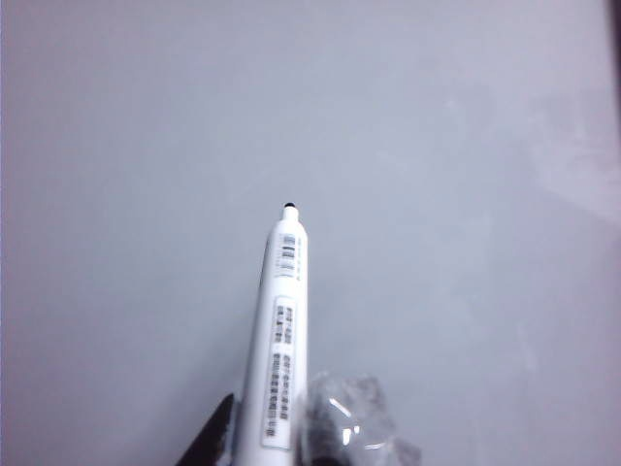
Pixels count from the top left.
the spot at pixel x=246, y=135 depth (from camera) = 0.307 m
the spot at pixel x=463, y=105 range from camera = 0.280 m
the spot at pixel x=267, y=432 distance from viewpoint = 0.094 m
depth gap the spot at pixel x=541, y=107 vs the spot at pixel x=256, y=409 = 0.174 m
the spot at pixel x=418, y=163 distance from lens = 0.290 m
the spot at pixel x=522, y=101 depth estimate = 0.273 m
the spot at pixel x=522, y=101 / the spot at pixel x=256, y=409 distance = 0.254 m
